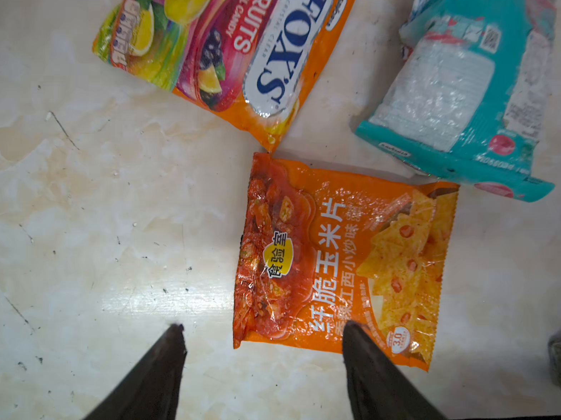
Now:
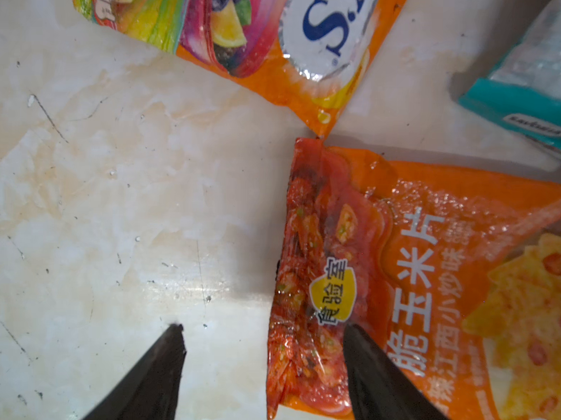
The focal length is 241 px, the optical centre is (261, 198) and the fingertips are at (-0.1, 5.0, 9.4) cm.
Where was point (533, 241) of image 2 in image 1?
[394, 218]
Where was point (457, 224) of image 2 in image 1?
[353, 209]
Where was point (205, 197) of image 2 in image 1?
[189, 193]
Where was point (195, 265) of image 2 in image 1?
[180, 243]
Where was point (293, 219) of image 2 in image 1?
[252, 206]
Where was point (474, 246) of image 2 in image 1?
[363, 222]
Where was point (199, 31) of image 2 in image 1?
[190, 80]
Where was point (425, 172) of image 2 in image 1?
[333, 176]
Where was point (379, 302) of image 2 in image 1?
[307, 260]
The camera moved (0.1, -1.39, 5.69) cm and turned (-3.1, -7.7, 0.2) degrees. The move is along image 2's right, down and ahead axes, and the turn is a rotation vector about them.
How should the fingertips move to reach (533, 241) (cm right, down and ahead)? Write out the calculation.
Same point in image 1: (394, 218)
Lens distortion: small
Without the rotation = (394, 218) rotated by (3.1, 7.7, -0.2) degrees = (439, 206)
Disparity in x = 439 − 533 = -94 px
Pixels from centre = 439 − 261 = 178 px
Depth = (focal length × move right − pixels from centre × move ahead) ÷ disparity = (241 × 0.1 − 178 × 5.69) ÷ (-94) = (24.1 − 1012.82) ÷ (-94) = -988.72 ÷ (-94) = 10.5 cm
Right of the camera ≈ 11.9 cm
Down from the camera ≈ 1.7 cm
From the fingertips = (right, down, depth) − fingertips = (11.9, 1.7, 10.5) − (-0.1, 5.0, 9.4) = (12.0, -3.3, 1.1) cm
Is that point where the fingertips would close? no
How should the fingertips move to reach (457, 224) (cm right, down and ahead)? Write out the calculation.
Same point in image 1: (353, 209)
Lens distortion: small
Without the rotation = (353, 209) rotated by (3.1, 7.7, -0.2) degrees = (392, 196)
Disparity in x = 392 − 457 = -65 px
Pixels from centre = 392 − 261 = 131 px
Depth = (focal length × move right − pixels from centre × move ahead) ÷ disparity = (241 × 0.1 − 131 × 5.69) ÷ (-65) = (24.1 − 745.39) ÷ (-65) = -721.29 ÷ (-65) = 11.1 cm
Right of the camera = (x − centre x) × depth ÷ focal length = (457 − 261) × 11.1 ÷ 241 = 9.0 cm
Down from the camera = (y − centre y) × depth ÷ focal length = (224 − 198) × 11.1 ÷ 241 = 1.2 cm
From the fingertips = (right, down, depth) − fingertips = (9.0, 1.2, 11.1) − (-0.1, 5.0, 9.4) = (9.1, -3.8, 1.7) cm
Is that point where the fingertips would close? no
